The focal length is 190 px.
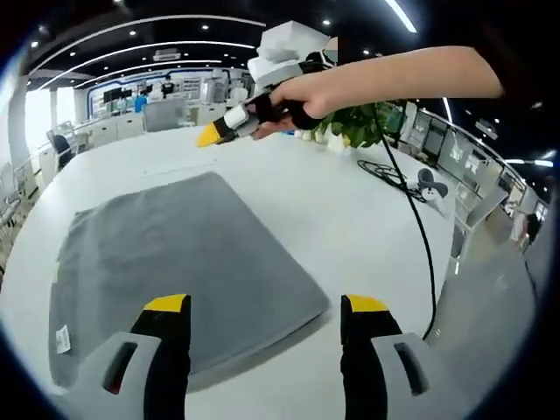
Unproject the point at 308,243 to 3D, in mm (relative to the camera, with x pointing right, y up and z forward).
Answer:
(50, -45, 270)

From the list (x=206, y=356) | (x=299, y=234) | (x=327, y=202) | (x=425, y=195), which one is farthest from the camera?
(x=425, y=195)

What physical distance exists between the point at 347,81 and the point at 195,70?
673.7cm

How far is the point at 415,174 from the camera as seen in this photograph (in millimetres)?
783

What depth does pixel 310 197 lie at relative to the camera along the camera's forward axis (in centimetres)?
38.3

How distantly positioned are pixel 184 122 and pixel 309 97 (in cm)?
240.4

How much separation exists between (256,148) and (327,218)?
400 millimetres

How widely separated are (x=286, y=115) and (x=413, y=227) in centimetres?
37.9

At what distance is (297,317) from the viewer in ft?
0.57

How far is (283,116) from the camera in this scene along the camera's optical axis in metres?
0.23

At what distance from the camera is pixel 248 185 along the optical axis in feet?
1.28

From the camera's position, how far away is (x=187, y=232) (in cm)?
25.2

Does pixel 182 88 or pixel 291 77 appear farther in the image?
pixel 182 88

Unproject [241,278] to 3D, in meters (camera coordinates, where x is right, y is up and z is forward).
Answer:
(-0.038, -0.076, 0.205)

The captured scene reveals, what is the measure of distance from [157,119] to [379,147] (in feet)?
7.63

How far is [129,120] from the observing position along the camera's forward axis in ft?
5.39

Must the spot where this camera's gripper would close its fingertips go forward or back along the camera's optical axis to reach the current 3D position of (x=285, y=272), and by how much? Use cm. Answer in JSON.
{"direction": "forward", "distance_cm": 9.7}

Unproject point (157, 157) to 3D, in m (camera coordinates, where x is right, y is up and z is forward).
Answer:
(-0.360, 0.171, 0.475)

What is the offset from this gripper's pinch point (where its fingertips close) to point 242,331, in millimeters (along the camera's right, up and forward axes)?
(-28, -65, 30)

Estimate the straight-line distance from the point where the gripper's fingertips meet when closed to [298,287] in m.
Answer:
0.09

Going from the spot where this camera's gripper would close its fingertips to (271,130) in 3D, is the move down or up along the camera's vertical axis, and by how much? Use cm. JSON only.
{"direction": "up", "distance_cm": 16.5}

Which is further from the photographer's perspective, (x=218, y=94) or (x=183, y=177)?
(x=218, y=94)

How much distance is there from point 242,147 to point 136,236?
47.4 cm

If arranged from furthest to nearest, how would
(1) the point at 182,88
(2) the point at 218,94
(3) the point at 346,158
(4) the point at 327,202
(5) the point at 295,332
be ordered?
(1) the point at 182,88 → (2) the point at 218,94 → (3) the point at 346,158 → (4) the point at 327,202 → (5) the point at 295,332

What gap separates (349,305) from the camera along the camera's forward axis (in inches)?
3.57

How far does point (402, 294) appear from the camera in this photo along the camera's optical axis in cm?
20.3

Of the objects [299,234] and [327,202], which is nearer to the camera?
[299,234]
